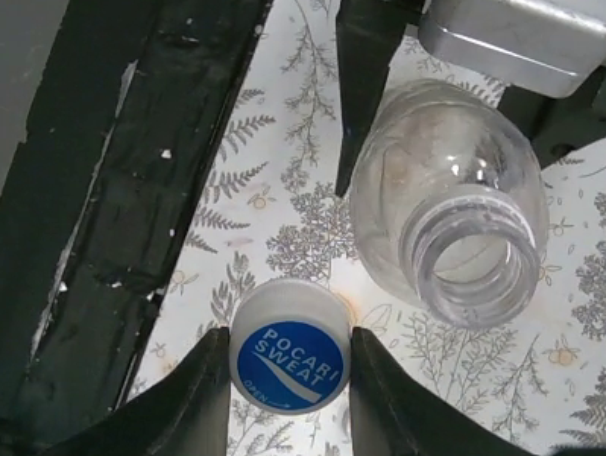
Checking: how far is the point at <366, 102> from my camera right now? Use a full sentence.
The distance from the camera to the point at <366, 102> is 231 millimeters.
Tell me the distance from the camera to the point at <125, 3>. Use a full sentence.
Judging by eye, the point at <125, 3> is 404 millimeters from the camera.
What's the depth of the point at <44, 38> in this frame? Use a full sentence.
The z-distance from the camera to the point at <44, 38> is 402 millimeters.
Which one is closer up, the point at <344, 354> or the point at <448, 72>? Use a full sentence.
The nearer to the camera, of the point at <344, 354> and the point at <448, 72>, is the point at <344, 354>.
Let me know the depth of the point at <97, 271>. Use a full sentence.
In camera coordinates, the point at <97, 271> has a depth of 399 millimeters.
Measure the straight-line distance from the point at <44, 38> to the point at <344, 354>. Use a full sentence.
The estimated distance from the point at <344, 354> to the point at <44, 38> is 367 millimeters.
